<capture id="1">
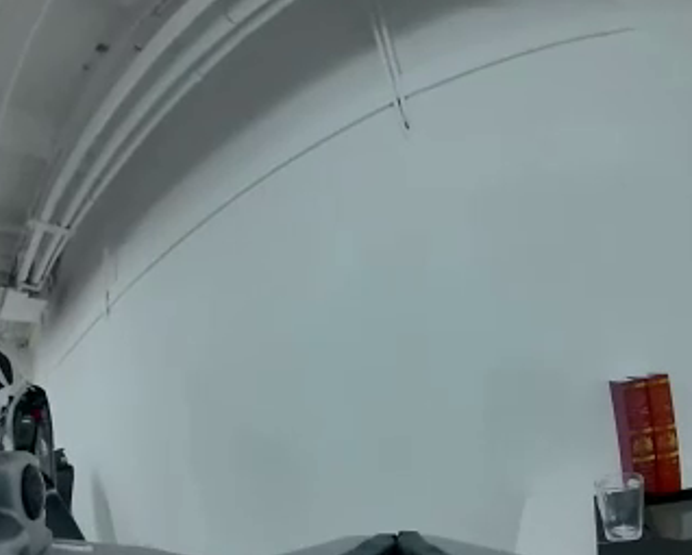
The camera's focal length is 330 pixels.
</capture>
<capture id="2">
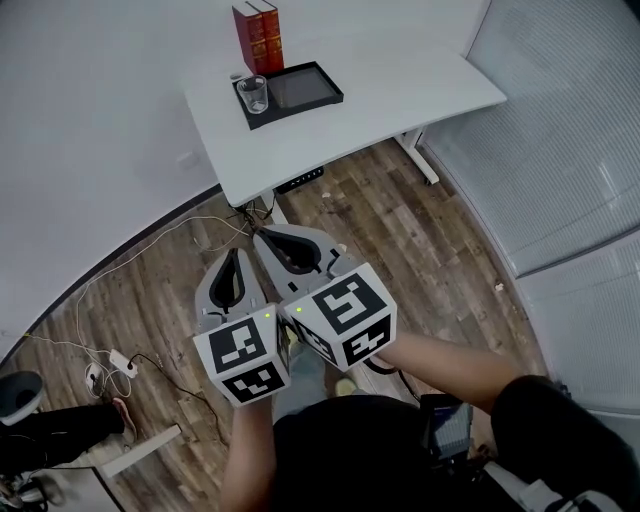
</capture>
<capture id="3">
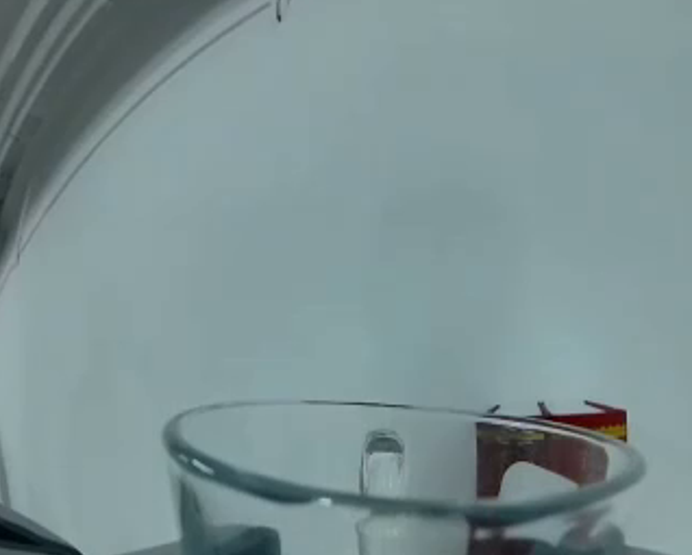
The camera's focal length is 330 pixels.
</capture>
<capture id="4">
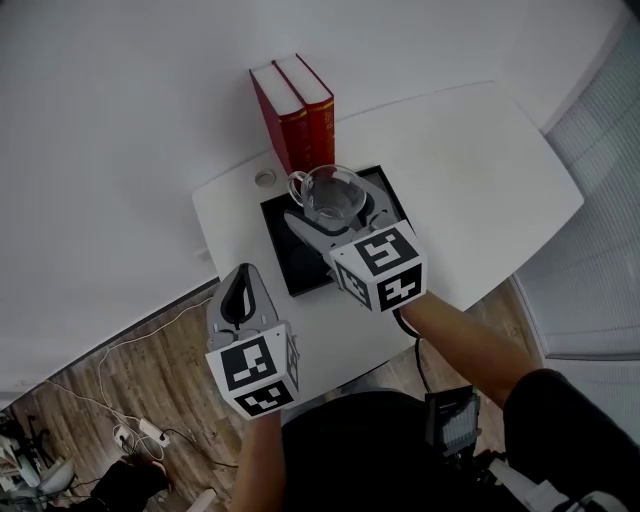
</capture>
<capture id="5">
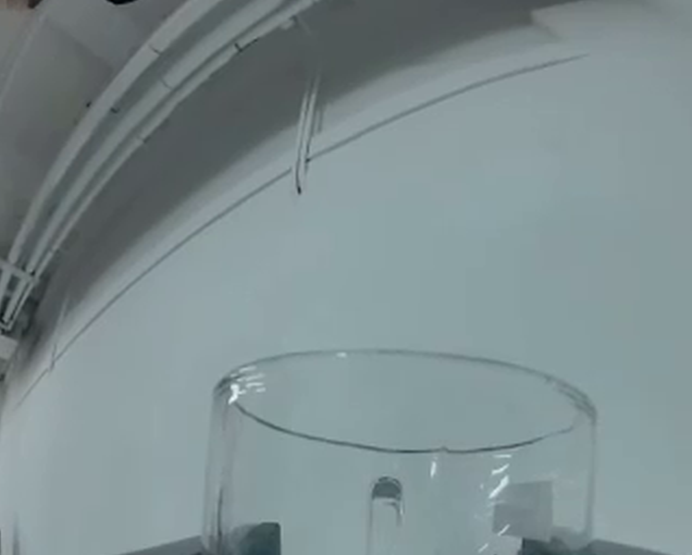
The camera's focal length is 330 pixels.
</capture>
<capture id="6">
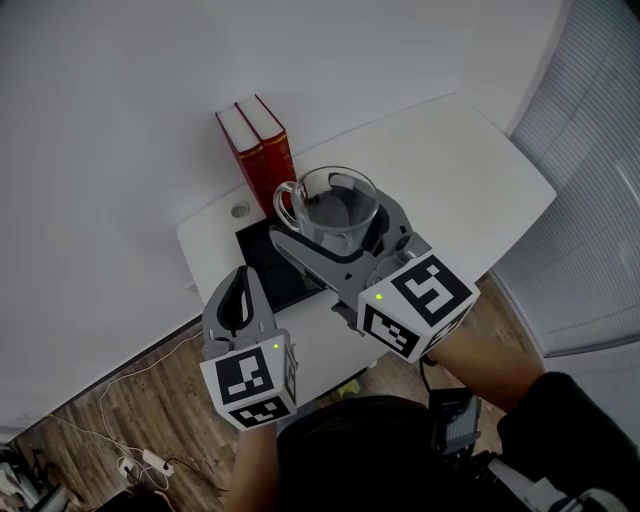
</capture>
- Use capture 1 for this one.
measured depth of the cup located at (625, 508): 31cm
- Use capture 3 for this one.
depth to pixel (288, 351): 49cm
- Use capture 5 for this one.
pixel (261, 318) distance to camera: 80cm
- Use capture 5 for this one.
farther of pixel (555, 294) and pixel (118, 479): pixel (118, 479)
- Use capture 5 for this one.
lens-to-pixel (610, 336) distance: 38cm
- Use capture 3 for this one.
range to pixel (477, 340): 36cm
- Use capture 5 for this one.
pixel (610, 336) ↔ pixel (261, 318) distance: 72cm
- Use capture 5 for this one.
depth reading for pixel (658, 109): 53cm
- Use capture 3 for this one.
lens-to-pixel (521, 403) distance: 31cm
